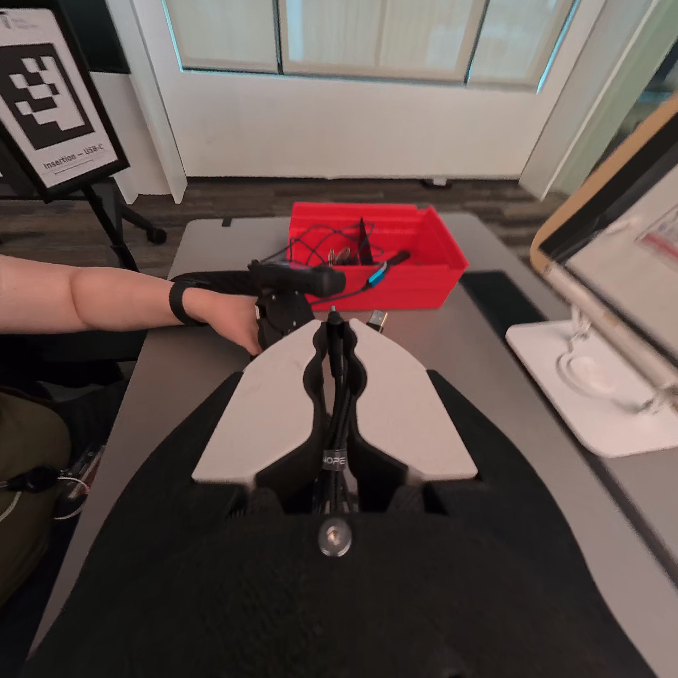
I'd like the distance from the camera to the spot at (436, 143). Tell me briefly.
It's 2.7 meters away.

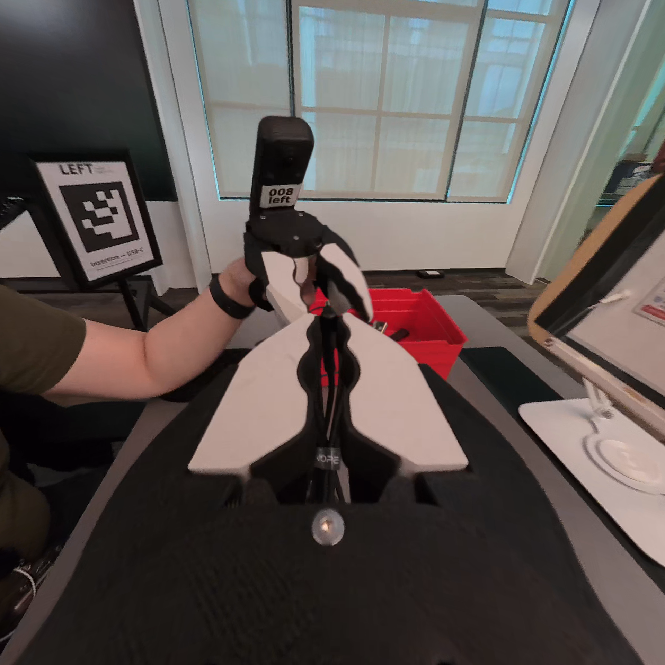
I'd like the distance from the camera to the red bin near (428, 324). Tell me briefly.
It's 0.6 meters away.

